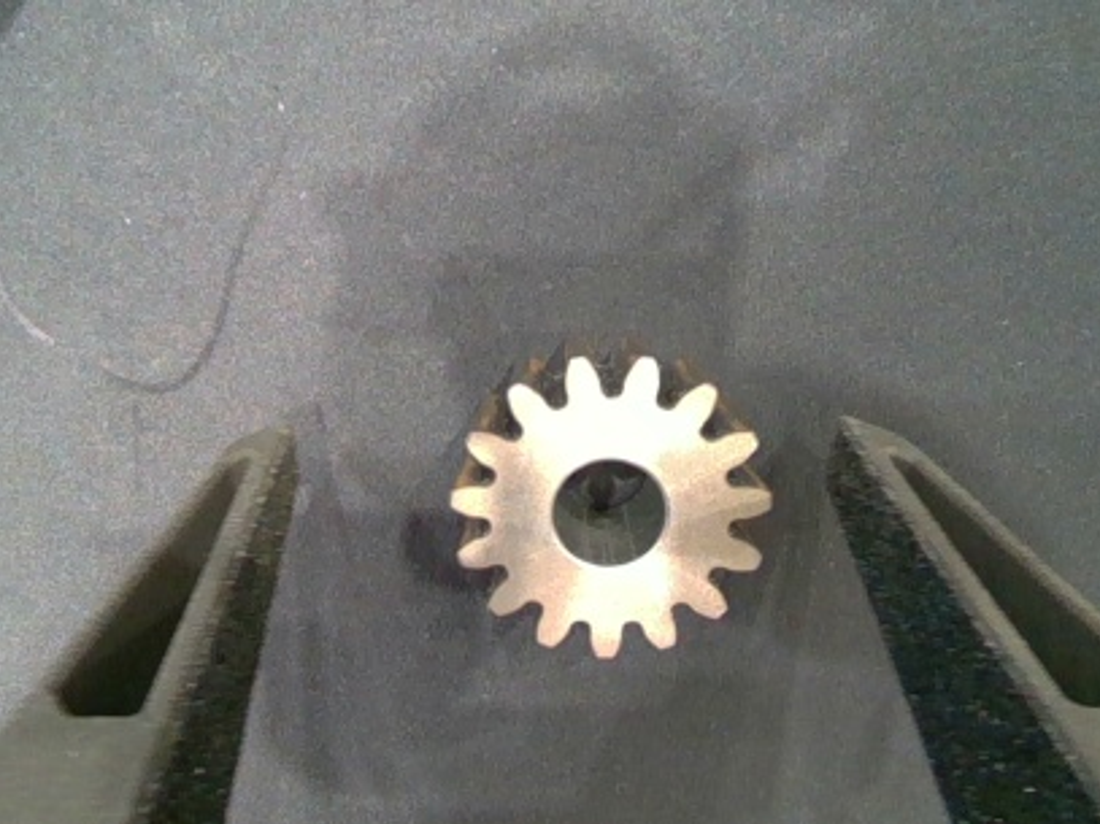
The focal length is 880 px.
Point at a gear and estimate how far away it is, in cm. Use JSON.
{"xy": [606, 498], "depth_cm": 12.5}
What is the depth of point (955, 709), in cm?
8.9
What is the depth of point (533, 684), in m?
0.153
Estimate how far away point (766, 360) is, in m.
0.133
